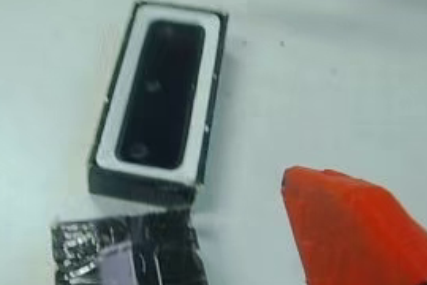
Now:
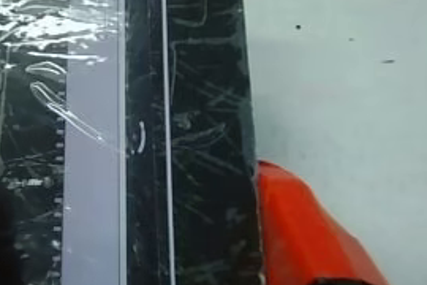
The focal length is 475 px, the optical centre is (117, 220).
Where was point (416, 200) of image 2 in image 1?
[329, 141]
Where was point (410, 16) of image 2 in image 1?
[361, 36]
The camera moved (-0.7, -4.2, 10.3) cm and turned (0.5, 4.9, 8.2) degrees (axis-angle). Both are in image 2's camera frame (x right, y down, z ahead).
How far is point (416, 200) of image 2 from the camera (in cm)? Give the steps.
Match in image 1: (329, 141)
Lens distortion: small
Without the rotation = (329, 141) rotated by (-0.5, -4.9, -8.2) degrees = (269, 122)
Shift in x = 269 - 416 = -147 px
Pixels from centre = 269 - 117 = 152 px
Depth = (focal length * move right - pixels from centre * move ahead) / shift = (475 * (-0.7) - 152 * 10.3) / (-147) = (-332.5 - 1565.6) / (-147) = -1898.1 / (-147) = 12.9 cm
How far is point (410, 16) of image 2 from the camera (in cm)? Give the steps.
Match in image 1: (361, 36)
Lens distortion: small
Without the rotation = (361, 36) rotated by (-0.5, -4.9, -8.2) degrees = (284, 19)
Shift in x = 284 - 410 = -126 px
Pixels from centre = 284 - 117 = 167 px
Depth = (focal length * move right - pixels from centre * move ahead) / shift = (475 * (-0.7) - 167 * 10.3) / (-126) = (-332.5 - 1720.1) / (-126) = -2052.6 / (-126) = 16.3 cm
